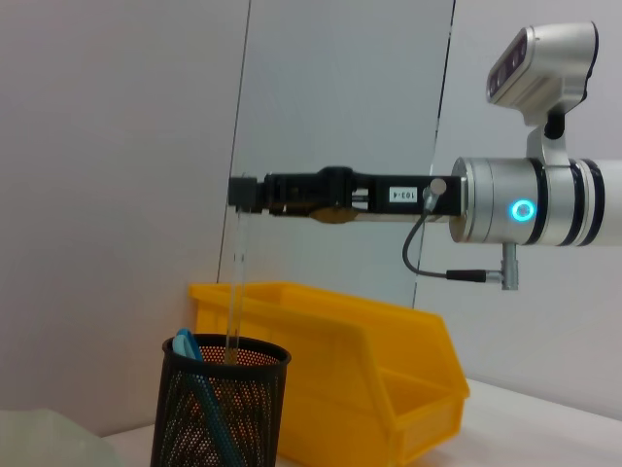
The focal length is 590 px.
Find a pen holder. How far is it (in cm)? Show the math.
Position in the image: (219, 411)
Opposite edges: (158, 397), (281, 410)
Size in pixels = sqrt((281 - 158)^2 + (410 - 397)^2) = 124 px
True size ≈ 7.4 cm
Distance = focal length * true size / size in pixels = 590 * 7.4 / 124 = 35.2 cm
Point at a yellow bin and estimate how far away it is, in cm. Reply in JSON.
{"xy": [376, 391], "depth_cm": 41.1}
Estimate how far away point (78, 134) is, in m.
0.431
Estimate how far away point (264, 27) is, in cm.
57.1
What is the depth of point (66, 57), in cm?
41.7
